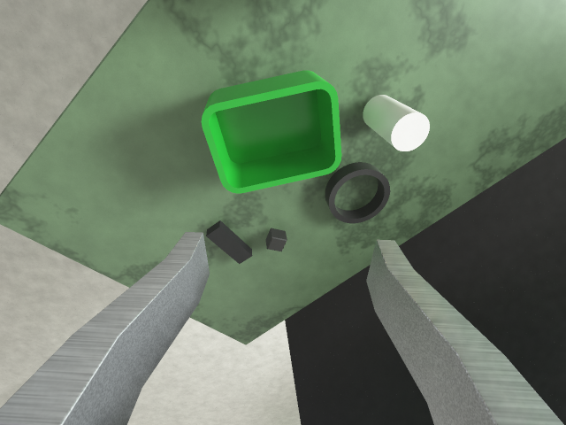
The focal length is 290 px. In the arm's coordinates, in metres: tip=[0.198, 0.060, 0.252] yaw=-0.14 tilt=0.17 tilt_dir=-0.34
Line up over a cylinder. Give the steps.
Cylinder: at (396, 122)
Where the gripper would land: (256, 103)
Offset right in the image ≈ 0.144 m
Offset up in the image ≈ -0.002 m
Image right, in the arm's axes = (cos(yaw), sin(yaw)) = (cos(-0.14), sin(-0.14)) = (0.990, -0.140)
Image up, in the arm's axes = (-sin(yaw), cos(yaw)) = (0.140, 0.990)
Move = offset right * image right + offset up * image up = 0.144 * (0.990, -0.140) + (-0.002) * (0.140, 0.990) = (0.142, -0.022) m
New position = tip + move = (0.198, 0.060) + (0.142, -0.022) = (0.340, 0.038) m
Distance to move = sqrt(0.142^2 + (-0.022)^2) = 0.144 m
Already lined up (within 0.02 m)? 0.144 >= 0.02, so no
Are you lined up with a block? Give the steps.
Block: at (276, 240)
Where the gripper would land: (256, 103)
Offset right in the image ≈ 0.024 m
Offset up in the image ≈ -0.201 m
Image right, in the arm's axes = (cos(yaw), sin(yaw)) = (cos(-0.14), sin(-0.14)) = (0.990, -0.140)
Image up, in the arm's axes = (-sin(yaw), cos(yaw)) = (0.140, 0.990)
Move = offset right * image right + offset up * image up = 0.024 * (0.990, -0.140) + (-0.201) * (0.140, 0.990) = (-0.004, -0.202) m
New position = tip + move = (0.198, 0.060) + (-0.004, -0.202) = (0.194, -0.142) m
Distance to move = sqrt((-0.004)^2 + (-0.202)^2) = 0.202 m
Lined up (within 0.02 m)? 0.202 >= 0.02, so no
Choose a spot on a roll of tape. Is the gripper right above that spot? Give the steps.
Roll of tape: at (370, 206)
Where the gripper would land: (256, 103)
Offset right in the image ≈ 0.176 m
Offset up in the image ≈ -0.158 m
Image right, in the arm's axes = (cos(yaw), sin(yaw)) = (cos(-0.14), sin(-0.14)) = (0.990, -0.140)
Image up, in the arm's axes = (-sin(yaw), cos(yaw)) = (0.140, 0.990)
Move = offset right * image right + offset up * image up = 0.176 * (0.990, -0.140) + (-0.158) * (0.140, 0.990) = (0.152, -0.181) m
New position = tip + move = (0.198, 0.060) + (0.152, -0.181) = (0.350, -0.121) m
Distance to move = sqrt(0.152^2 + (-0.181)^2) = 0.236 m
Lined up (within 0.02 m)? 0.236 >= 0.02, so no
